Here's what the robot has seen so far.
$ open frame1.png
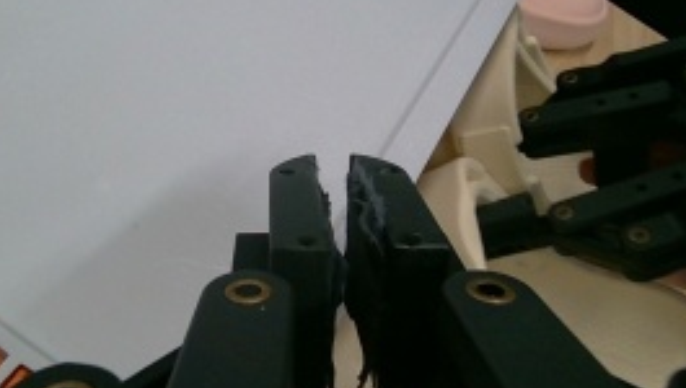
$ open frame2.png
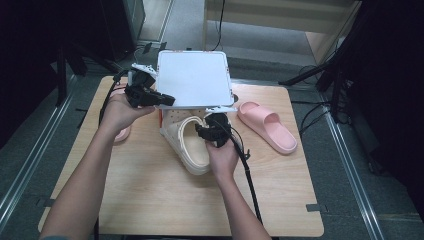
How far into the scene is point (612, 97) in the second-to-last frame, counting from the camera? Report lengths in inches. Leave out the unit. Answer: 8.4
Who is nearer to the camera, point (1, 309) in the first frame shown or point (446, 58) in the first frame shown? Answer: point (1, 309) in the first frame shown
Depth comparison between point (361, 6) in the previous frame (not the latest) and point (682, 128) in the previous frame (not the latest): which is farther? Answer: point (682, 128) in the previous frame (not the latest)
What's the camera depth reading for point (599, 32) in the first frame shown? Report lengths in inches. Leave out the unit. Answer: 18.2
